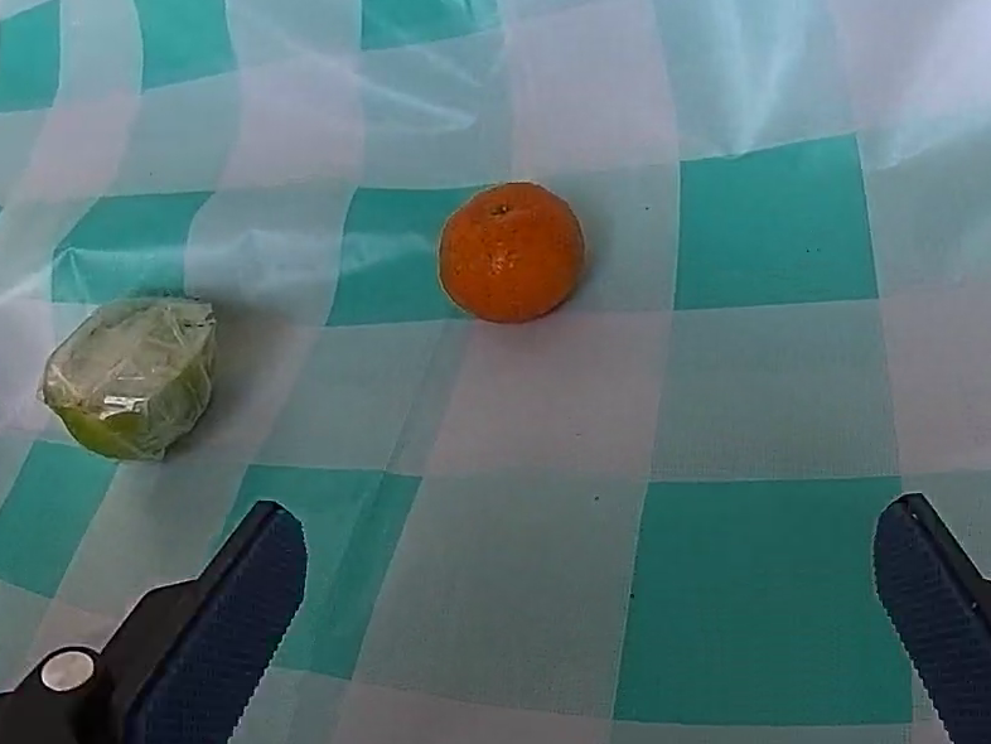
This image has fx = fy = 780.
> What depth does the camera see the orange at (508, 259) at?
20.4 cm.
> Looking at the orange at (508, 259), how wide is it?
Roughly 4.1 cm.
